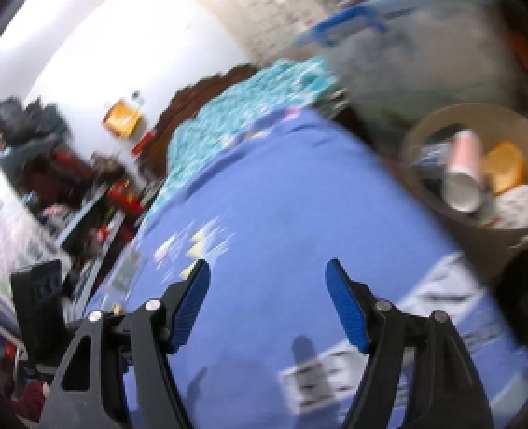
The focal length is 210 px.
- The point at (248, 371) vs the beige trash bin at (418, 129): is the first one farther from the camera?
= No.
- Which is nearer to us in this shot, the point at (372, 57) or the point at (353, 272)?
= point at (353, 272)
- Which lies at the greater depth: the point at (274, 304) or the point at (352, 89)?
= point at (352, 89)
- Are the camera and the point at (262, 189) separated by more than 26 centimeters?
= Yes.
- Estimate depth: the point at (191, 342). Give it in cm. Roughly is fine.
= 19
